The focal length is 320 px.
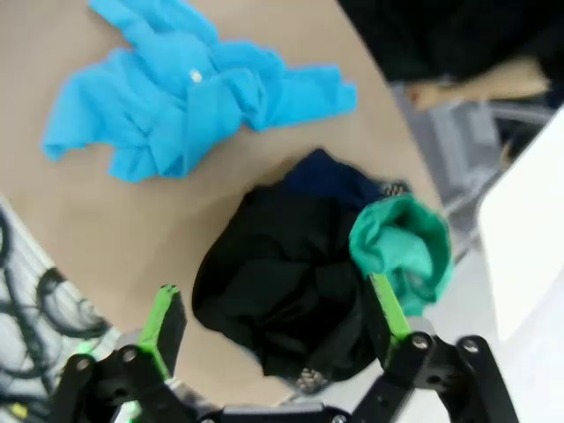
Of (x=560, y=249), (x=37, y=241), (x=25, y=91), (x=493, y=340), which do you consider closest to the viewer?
(x=25, y=91)

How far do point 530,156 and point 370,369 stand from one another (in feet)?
4.247

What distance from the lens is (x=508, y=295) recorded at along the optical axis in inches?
28.23

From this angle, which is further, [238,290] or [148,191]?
[148,191]

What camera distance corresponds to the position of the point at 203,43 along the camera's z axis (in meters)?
0.376

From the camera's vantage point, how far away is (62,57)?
1.116ft

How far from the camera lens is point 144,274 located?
0.446m

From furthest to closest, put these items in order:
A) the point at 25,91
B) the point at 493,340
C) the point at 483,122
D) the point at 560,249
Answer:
the point at 483,122 → the point at 493,340 → the point at 560,249 → the point at 25,91

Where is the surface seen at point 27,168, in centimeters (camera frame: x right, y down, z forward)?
(-38.0, -7.1, 35.9)

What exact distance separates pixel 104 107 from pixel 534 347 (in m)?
1.739

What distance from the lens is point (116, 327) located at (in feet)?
1.473

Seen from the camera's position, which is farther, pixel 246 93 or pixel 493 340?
pixel 493 340

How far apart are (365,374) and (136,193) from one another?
1.522 metres

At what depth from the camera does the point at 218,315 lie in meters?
0.352

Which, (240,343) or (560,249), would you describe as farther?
(560,249)

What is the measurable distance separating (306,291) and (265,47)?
342 mm

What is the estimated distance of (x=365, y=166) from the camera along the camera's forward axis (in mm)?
505

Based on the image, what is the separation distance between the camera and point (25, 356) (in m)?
0.530

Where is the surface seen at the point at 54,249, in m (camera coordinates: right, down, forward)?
(-0.351, 0.050, 0.395)

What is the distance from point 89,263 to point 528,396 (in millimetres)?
1599

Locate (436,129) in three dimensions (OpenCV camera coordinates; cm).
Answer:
(80.7, -46.9, 154.1)

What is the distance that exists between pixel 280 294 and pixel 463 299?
1515 mm

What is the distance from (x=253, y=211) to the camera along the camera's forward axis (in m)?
0.363
